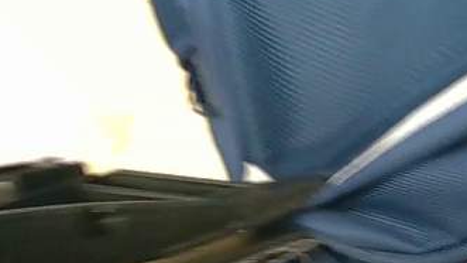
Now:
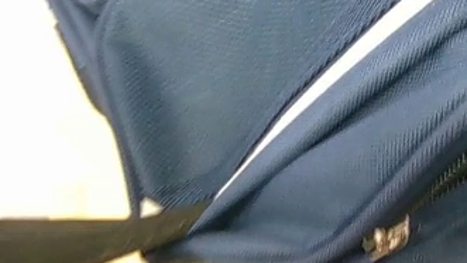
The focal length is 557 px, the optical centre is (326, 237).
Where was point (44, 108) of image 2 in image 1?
[124, 30]
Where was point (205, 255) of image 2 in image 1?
[316, 233]
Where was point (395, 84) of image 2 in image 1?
out of view
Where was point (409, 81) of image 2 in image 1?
out of view
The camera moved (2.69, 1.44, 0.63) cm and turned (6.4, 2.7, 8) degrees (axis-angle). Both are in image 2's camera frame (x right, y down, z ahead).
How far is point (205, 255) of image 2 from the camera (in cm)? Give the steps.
Same point in image 1: (316, 233)
Lens distortion: small
Corrected for the turn = (316, 233) rotated by (-6.4, -2.7, -8) degrees = (294, 299)
Shift in x = 294 - 205 = 89 px
Pixels from centre = 294 - 326 = -32 px
Depth = (focal length × move right - pixels from centre × move ahead) / shift = (557 × 2.69 - (-32) × 0.63) / 89 = (1498.33 - (-20.16)) / 89 = 1518.49 / 89 = 17.1 cm
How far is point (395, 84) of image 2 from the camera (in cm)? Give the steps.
Same point in image 1: out of view, so can't triangulate
Depth by eye ≈ 14.1 cm
